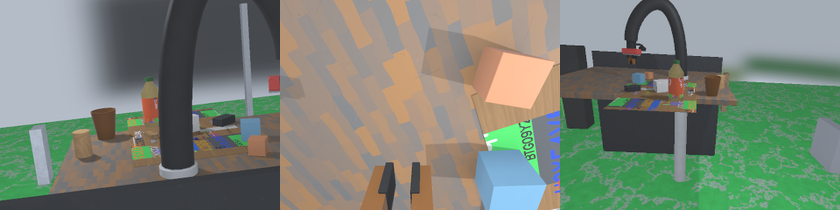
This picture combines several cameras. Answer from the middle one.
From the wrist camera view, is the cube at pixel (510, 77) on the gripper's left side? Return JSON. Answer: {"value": false}
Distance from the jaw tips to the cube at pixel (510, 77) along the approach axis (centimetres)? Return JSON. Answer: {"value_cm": 4.7}
